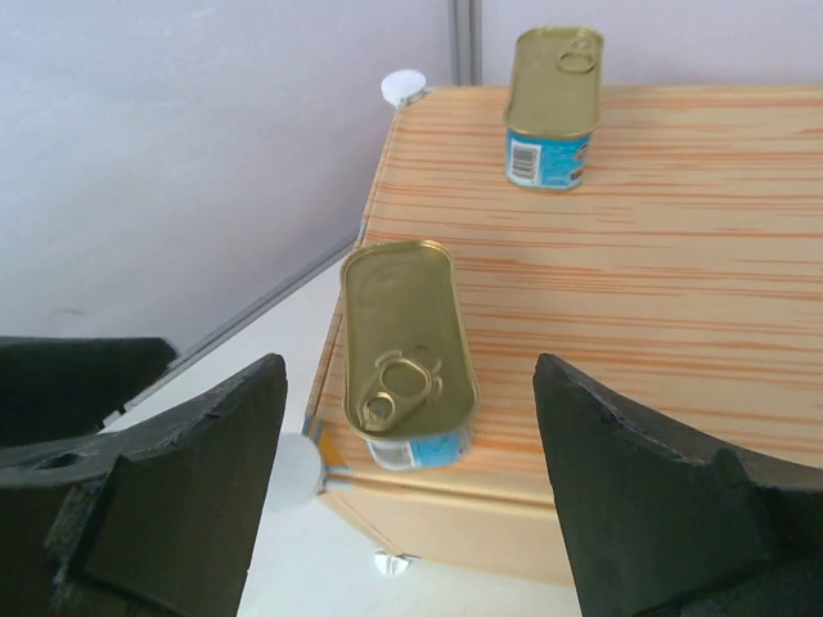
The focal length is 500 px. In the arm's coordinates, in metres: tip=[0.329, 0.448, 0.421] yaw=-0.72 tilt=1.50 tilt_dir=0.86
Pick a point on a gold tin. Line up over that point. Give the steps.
Gold tin: at (413, 397)
Spot straight below the gripper: (427, 433)
Error right in the picture ~ -0.005 m
Error up in the picture ~ 0.014 m
Picture right, in the arm's axes = (cos(yaw), sin(yaw)) = (cos(-0.72), sin(-0.72)) = (0.752, -0.659)
Picture up, in the arm's axes = (-sin(yaw), cos(yaw)) = (0.659, 0.752)
Move = error right * picture right + error up * picture up = -0.005 * (0.752, -0.659) + 0.014 * (0.659, 0.752) = (0.005, 0.014) m
New position = tip + move = (0.329, 0.448) + (0.005, 0.014) = (0.334, 0.462) m
Length of the move = sqrt(0.005**2 + 0.014**2) = 0.015 m
Already lined up (within 0.02 m)? 0.015 < 0.02, so yes
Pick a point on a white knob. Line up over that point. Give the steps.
White knob: at (404, 86)
Spot straight below the gripper: (427, 433)
Error right in the picture ~ -0.015 m
Error up in the picture ~ 0.293 m
Picture right, in the arm's axes = (cos(yaw), sin(yaw)) = (cos(-0.72), sin(-0.72)) = (0.752, -0.659)
Picture up, in the arm's axes = (-sin(yaw), cos(yaw)) = (0.659, 0.752)
Move = error right * picture right + error up * picture up = -0.015 * (0.752, -0.659) + 0.293 * (0.659, 0.752) = (0.182, 0.230) m
New position = tip + move = (0.329, 0.448) + (0.182, 0.230) = (0.511, 0.678) m
Length of the move = sqrt(0.182**2 + 0.230**2) = 0.293 m
Already lined up (within 0.02 m)? 0.293 >= 0.02, so no
